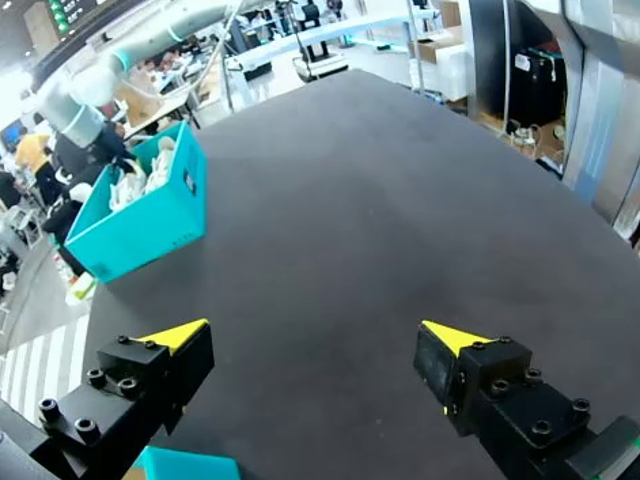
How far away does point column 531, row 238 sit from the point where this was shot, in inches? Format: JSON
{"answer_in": 13.4}
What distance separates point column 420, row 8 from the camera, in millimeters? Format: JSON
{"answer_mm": 2312}
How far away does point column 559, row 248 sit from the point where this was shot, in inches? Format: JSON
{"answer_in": 12.4}
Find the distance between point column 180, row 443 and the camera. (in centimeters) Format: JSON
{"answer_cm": 27.4}
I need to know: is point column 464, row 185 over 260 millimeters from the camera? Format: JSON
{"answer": true}
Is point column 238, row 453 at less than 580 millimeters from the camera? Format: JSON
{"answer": true}
